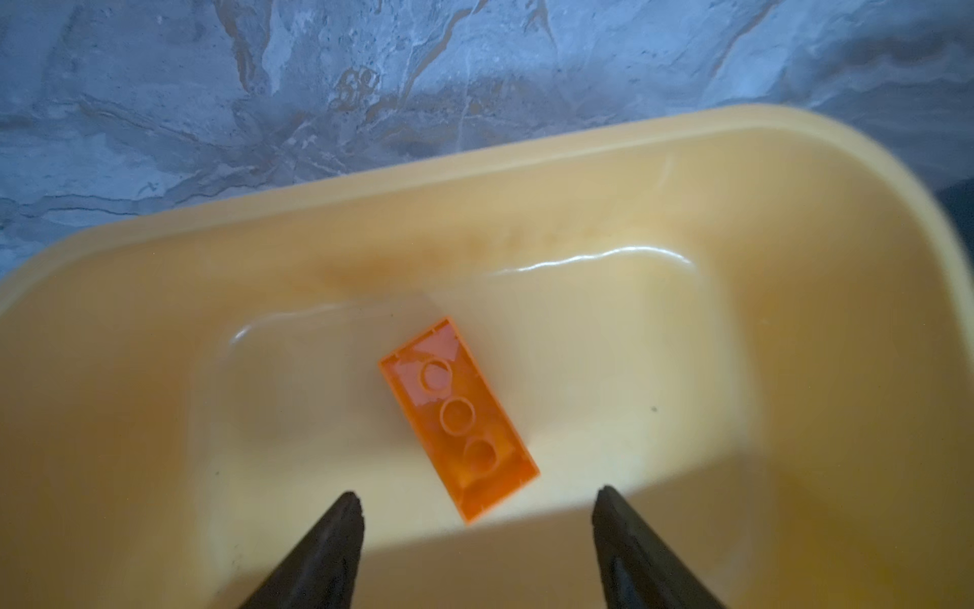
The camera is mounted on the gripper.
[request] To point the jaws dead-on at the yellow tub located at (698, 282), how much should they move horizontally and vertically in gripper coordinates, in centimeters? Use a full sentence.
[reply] It's 9.4 centimeters right and 3.5 centimeters up in the gripper's frame.
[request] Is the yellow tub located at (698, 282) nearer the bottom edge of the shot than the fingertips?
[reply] No.
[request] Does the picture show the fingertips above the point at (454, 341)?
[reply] No.
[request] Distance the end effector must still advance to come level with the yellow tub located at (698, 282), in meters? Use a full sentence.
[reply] In the gripper's forward direction, the gap from the tips to the yellow tub located at (698, 282) measures 0.069 meters.
